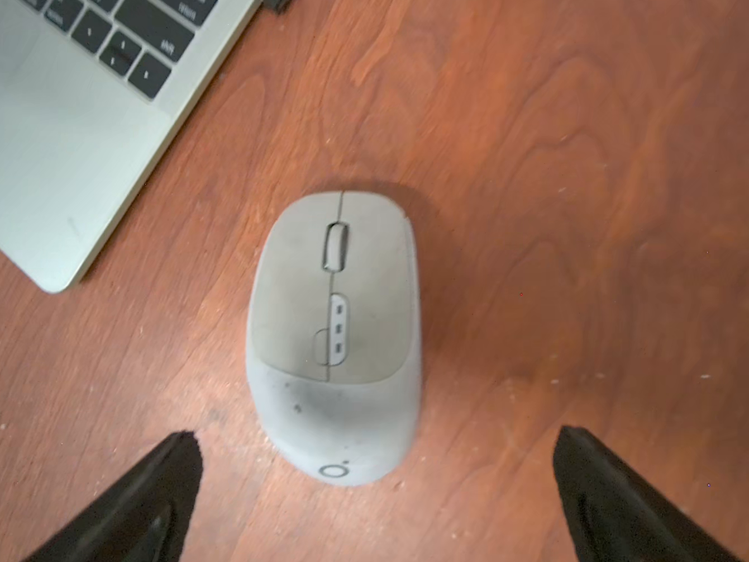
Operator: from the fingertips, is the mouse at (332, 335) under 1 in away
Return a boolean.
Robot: false
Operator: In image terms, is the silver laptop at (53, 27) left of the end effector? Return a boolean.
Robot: true
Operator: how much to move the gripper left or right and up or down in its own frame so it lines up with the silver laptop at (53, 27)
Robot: 16.0 cm to the left, then 9.3 cm up
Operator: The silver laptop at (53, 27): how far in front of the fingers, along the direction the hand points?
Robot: approx. 14.0 cm
